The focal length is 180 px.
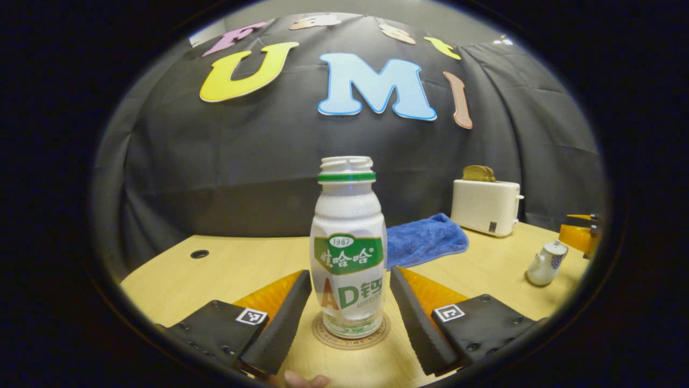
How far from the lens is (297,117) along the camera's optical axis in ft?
1.324

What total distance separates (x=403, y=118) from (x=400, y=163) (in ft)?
0.529

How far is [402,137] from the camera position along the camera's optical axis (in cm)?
47.2

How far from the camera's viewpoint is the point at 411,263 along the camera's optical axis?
30.5cm

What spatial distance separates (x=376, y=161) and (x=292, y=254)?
349 millimetres

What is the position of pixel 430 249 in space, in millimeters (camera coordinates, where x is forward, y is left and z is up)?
(331, -179, -127)

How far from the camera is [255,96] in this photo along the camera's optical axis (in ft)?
1.185

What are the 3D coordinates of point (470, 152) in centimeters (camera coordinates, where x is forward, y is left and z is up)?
(54.3, -48.7, 20.1)

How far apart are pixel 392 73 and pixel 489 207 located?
560 mm

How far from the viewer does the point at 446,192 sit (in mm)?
542

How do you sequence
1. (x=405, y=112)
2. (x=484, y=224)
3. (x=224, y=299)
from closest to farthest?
(x=224, y=299), (x=484, y=224), (x=405, y=112)

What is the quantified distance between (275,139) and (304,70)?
0.264 m

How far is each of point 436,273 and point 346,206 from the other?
270 millimetres

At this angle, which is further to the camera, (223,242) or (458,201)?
(458,201)

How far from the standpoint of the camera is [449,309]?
0.062m

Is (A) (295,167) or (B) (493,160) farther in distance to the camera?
(B) (493,160)

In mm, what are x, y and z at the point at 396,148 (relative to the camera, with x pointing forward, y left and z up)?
(475, -142, 161)

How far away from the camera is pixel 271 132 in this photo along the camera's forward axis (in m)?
0.398

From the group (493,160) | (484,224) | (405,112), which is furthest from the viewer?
(493,160)

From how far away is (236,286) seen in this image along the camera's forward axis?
0.216 meters

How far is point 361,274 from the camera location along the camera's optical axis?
10.2cm

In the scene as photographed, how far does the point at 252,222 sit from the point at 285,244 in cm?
12.5
